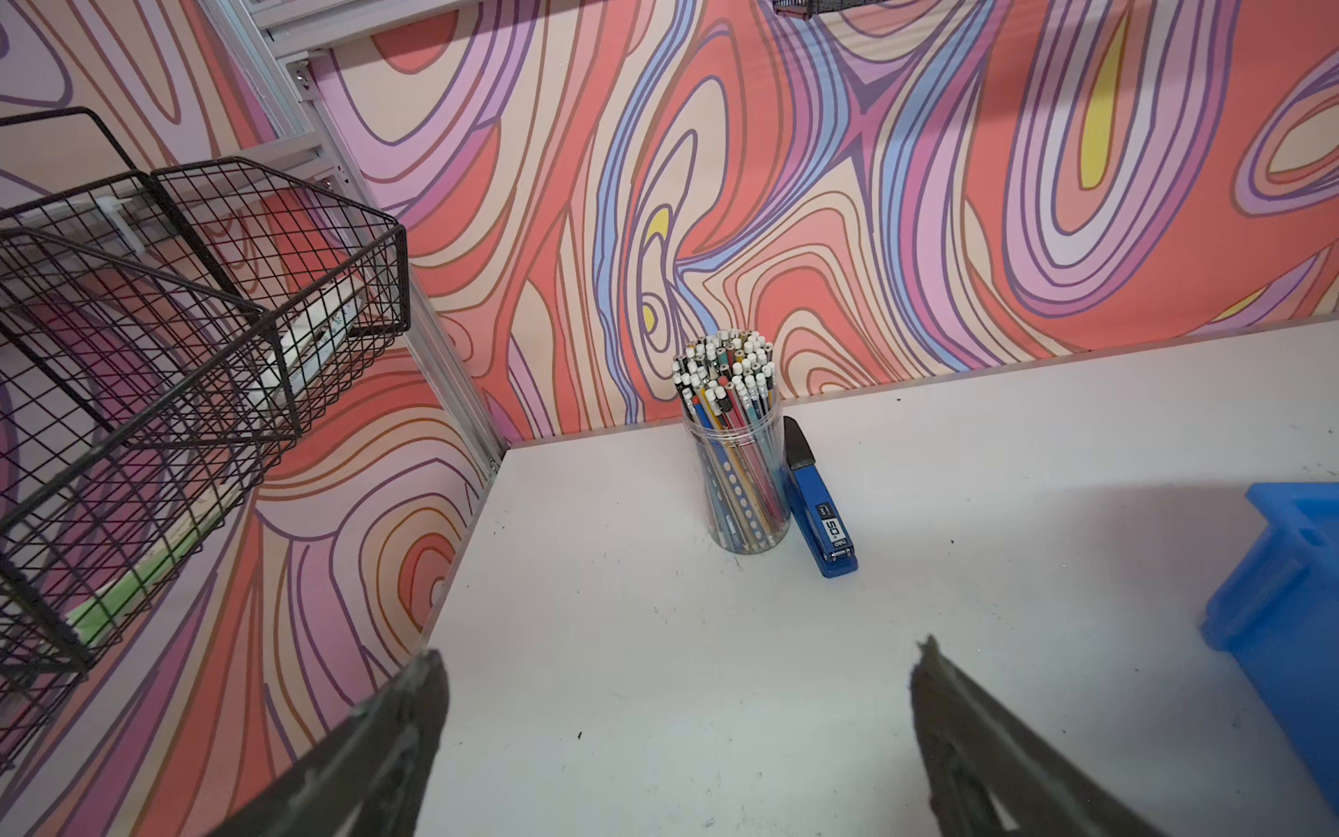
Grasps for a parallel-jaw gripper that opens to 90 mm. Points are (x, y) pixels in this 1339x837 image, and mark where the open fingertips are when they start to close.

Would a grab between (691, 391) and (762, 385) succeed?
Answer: No

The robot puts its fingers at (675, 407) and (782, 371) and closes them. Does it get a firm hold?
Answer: Yes

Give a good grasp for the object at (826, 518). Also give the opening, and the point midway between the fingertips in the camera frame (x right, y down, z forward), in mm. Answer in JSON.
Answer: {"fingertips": [[671, 396], [783, 380]], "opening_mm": 90, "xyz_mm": [43, -17, 374]}

